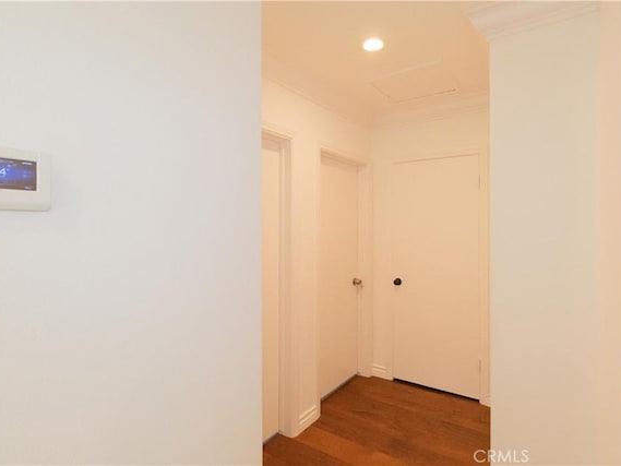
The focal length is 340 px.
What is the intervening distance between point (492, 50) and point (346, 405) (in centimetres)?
264

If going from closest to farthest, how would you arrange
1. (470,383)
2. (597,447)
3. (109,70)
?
(109,70) → (597,447) → (470,383)

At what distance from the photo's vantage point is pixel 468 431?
2.42 m

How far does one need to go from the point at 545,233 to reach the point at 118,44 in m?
1.88

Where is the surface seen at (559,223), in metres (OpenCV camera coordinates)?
(1.19, -0.05, 1.64)

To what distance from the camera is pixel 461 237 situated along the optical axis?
114 inches

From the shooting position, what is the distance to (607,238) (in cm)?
144

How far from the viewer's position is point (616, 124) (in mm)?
1336

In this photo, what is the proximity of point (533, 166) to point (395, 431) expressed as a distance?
6.35 feet

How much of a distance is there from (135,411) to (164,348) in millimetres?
161

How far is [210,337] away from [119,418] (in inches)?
11.7

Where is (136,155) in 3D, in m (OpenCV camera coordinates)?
(-0.44, -0.20, 0.85)

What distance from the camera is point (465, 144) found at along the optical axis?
2.87 m

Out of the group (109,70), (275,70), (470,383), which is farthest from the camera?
(470,383)

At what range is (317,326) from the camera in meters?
2.63

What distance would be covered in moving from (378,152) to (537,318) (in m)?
2.06

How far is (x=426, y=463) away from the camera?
2.09m

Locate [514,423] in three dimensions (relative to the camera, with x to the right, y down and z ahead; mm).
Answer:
(1042, 978, 1757)

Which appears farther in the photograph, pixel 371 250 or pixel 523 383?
pixel 371 250

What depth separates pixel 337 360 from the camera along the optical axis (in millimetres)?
3035

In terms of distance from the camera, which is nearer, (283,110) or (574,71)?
(574,71)

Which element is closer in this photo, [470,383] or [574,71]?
[574,71]

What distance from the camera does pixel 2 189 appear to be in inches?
24.5
